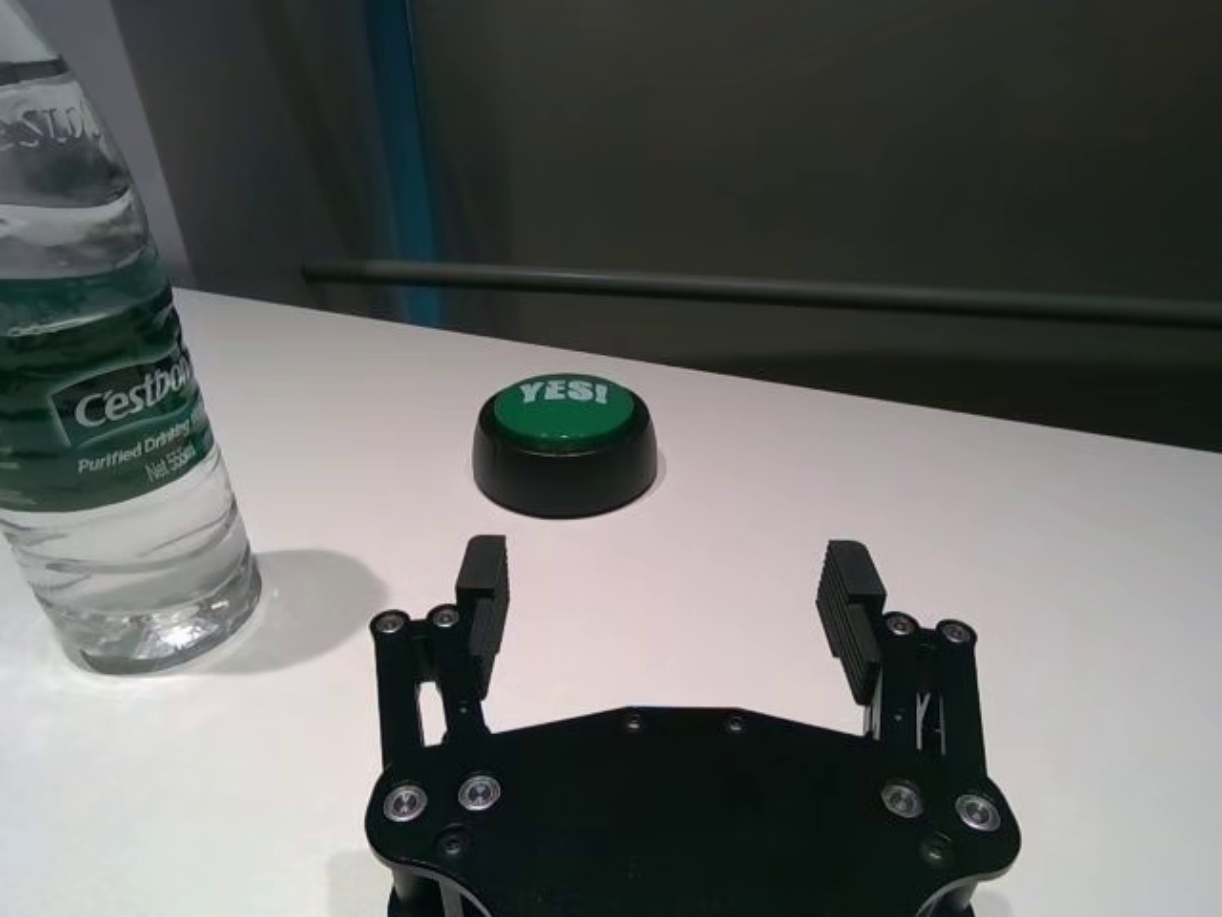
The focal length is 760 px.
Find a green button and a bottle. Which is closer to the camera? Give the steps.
Green button: pixel (548, 411), depth ≈ 33.4 cm
Bottle: pixel (121, 524), depth ≈ 22.0 cm
Depths: 22.0 < 33.4
Answer: bottle
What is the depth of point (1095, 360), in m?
0.692
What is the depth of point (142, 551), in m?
0.229
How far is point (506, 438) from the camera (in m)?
0.324
